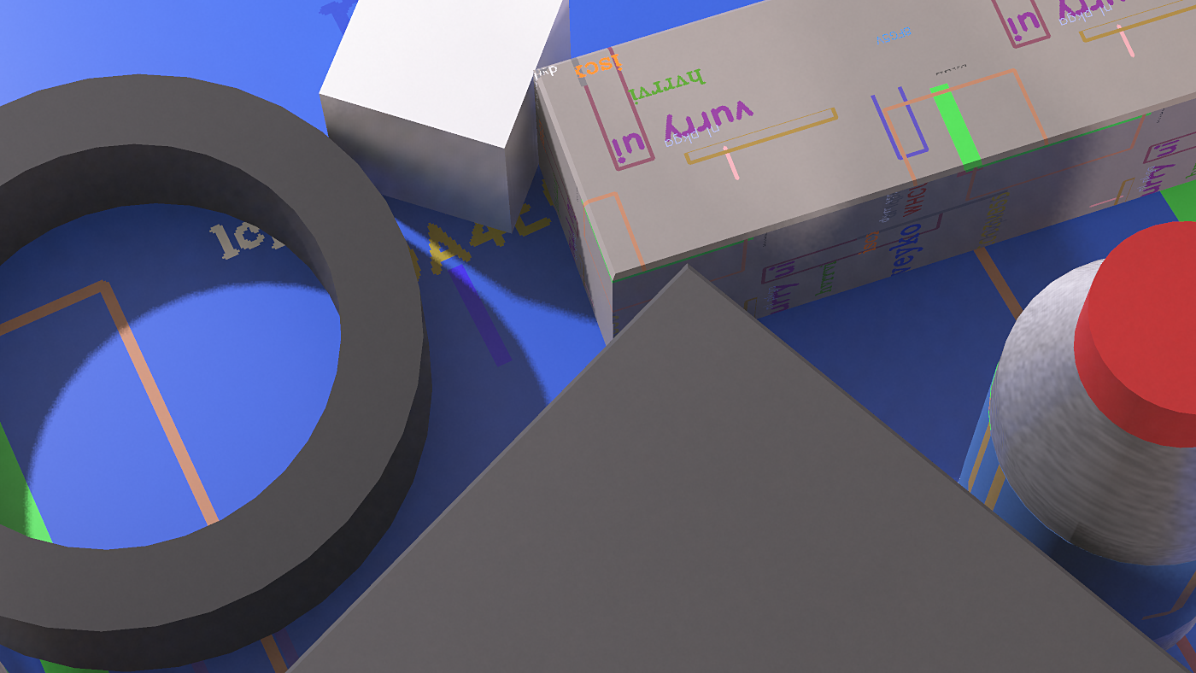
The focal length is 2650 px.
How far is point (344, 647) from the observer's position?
1.214ft

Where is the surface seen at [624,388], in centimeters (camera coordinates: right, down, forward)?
(0.4, 0.7, 38.5)

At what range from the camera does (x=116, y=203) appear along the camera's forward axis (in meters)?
0.493

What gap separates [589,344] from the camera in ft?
1.583

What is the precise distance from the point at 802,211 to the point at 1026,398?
0.221ft

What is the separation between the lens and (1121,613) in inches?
16.77

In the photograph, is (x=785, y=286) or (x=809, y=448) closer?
(x=809, y=448)

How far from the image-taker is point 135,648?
447mm

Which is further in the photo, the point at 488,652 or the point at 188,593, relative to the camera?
the point at 188,593

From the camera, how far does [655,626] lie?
0.371 m

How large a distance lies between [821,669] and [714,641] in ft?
0.050

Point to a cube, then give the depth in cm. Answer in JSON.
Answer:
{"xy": [445, 100], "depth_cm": 46.4}

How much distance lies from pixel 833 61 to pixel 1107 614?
5.09 inches

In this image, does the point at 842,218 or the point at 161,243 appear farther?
the point at 161,243

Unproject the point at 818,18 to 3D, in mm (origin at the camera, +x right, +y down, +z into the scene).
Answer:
(39, -56, 465)

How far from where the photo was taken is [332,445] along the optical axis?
17.70 inches

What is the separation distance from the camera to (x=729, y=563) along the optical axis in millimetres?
374

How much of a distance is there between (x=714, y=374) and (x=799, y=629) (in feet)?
0.131
